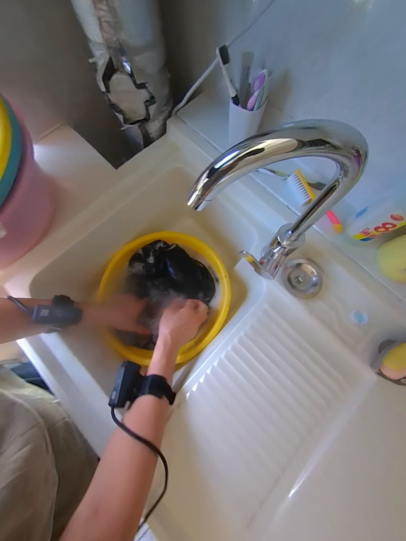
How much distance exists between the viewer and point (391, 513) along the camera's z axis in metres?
0.360

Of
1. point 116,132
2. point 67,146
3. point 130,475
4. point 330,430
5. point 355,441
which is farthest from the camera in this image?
point 116,132

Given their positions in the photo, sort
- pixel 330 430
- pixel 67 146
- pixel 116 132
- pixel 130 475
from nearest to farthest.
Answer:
pixel 130 475
pixel 330 430
pixel 67 146
pixel 116 132

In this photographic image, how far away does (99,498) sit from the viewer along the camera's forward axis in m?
0.249

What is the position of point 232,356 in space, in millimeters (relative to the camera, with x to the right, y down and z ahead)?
(61, 177, 412)

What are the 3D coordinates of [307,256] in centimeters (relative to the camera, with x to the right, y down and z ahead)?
(22.7, -2.9, 43.2)

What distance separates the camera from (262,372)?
0.410 metres

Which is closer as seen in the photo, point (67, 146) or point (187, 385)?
point (187, 385)

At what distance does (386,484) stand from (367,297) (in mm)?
357

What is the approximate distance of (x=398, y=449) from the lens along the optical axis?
1.301 feet

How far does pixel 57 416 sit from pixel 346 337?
59.4 cm

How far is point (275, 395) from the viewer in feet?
1.297

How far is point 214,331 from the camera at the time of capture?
0.491 metres

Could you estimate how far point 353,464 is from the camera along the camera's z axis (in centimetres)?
41.9

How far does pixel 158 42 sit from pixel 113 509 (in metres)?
0.720

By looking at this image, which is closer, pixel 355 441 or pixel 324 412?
pixel 324 412

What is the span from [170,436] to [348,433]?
397 mm

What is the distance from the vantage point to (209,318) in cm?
54.5

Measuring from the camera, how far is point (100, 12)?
0.304 m

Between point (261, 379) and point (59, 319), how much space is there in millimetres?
397

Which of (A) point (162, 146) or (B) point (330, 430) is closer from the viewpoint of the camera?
(B) point (330, 430)

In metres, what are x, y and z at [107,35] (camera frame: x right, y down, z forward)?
(-0.160, -0.395, 0.335)

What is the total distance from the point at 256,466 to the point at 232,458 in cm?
4.5
